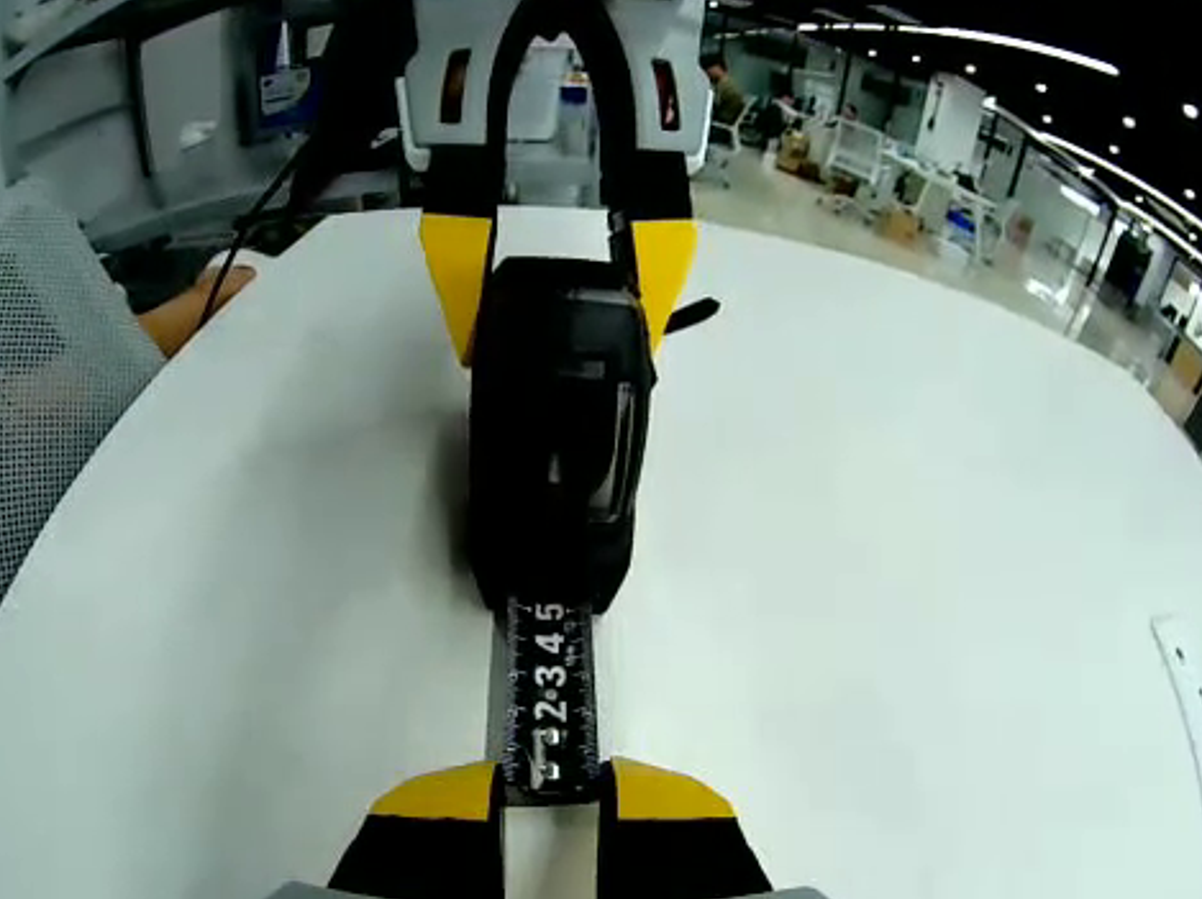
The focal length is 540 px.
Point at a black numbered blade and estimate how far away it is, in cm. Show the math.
Location: (552, 738)
Opposite edges: (508, 701), (593, 701)
Apparent size = 593 - 508 = 85 px
Physical size: about 2.1 cm
Depth = focal length * physical size / apparent size = 540 * 2.1 / 85 = 13.3 cm
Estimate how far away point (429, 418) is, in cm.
22.6
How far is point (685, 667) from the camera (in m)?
0.153
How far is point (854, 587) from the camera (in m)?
0.176
